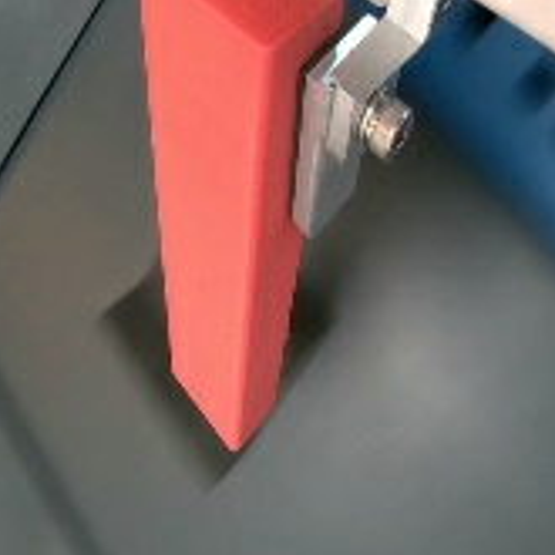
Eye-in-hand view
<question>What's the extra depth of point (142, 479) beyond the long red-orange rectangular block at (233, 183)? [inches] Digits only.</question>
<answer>10.4</answer>
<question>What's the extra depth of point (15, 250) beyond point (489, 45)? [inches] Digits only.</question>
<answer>5.5</answer>
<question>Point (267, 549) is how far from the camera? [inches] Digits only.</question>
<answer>14.4</answer>
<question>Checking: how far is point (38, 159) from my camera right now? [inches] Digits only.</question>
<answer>16.7</answer>
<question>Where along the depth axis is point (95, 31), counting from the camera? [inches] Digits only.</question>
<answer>16.3</answer>
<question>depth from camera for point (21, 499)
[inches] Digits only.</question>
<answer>15.7</answer>
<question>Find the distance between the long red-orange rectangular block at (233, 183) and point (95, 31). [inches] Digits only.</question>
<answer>13.6</answer>
